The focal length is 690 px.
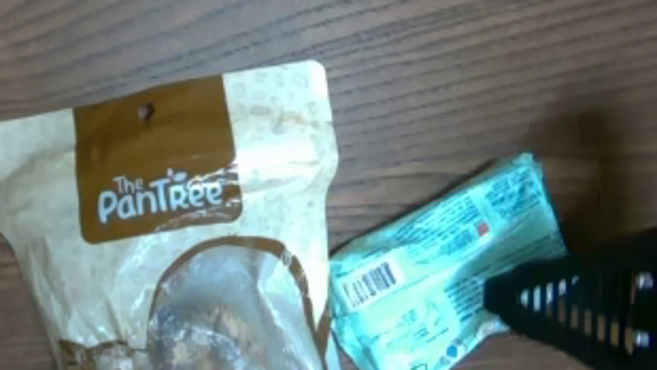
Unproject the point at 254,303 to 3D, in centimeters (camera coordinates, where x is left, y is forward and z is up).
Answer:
(3.4, 30.6, -5.3)

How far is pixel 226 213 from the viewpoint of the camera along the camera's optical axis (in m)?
0.29

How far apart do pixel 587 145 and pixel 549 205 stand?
59 millimetres

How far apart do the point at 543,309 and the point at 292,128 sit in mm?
128

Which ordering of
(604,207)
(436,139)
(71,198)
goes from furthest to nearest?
(604,207), (436,139), (71,198)

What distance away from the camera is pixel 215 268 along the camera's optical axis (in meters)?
0.29

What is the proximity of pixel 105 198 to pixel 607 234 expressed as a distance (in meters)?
0.26

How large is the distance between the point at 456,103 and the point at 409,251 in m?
0.08

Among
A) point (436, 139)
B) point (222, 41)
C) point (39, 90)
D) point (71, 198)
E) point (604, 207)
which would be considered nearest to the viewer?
point (71, 198)

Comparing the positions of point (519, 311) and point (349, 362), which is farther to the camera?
point (349, 362)

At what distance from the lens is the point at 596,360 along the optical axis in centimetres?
28.0

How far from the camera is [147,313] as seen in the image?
11.09 inches

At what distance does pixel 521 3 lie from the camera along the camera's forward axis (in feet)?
1.22

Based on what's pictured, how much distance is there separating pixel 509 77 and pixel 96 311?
0.23 metres

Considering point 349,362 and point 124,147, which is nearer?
point 124,147

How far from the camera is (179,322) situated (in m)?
0.29

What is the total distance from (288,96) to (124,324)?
4.75 inches

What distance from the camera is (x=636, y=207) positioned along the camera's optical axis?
1.282 feet

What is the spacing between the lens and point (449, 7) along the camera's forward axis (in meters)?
0.36

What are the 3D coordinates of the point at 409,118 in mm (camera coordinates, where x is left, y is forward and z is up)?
(-37, 354, 32)

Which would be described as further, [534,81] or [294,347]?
[534,81]

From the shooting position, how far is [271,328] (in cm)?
30.9

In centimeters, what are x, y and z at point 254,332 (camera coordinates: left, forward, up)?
(3.4, 30.3, -6.6)
